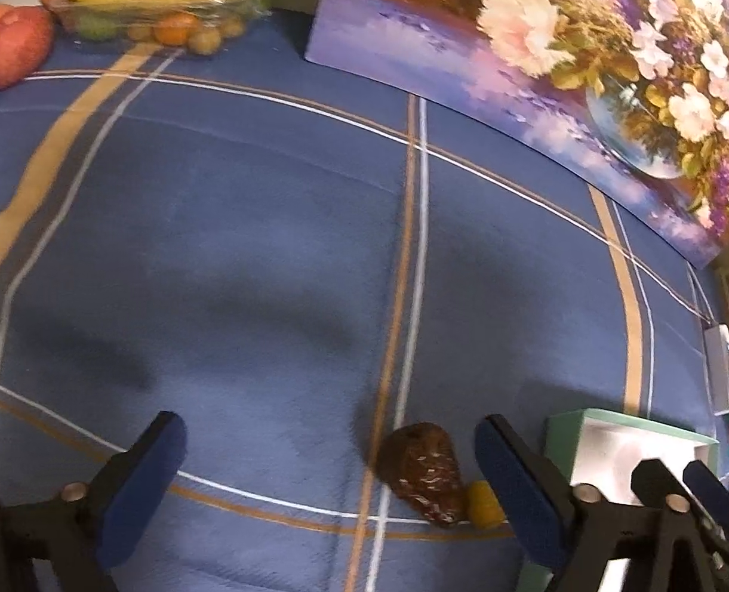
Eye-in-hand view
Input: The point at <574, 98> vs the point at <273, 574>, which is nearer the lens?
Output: point at <273, 574>
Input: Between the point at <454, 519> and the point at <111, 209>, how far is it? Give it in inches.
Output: 8.9
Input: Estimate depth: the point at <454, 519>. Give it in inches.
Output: 5.5
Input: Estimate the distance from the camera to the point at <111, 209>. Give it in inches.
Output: 6.0
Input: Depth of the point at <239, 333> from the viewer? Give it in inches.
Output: 6.1
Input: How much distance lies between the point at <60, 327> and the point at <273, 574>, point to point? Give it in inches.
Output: 5.8
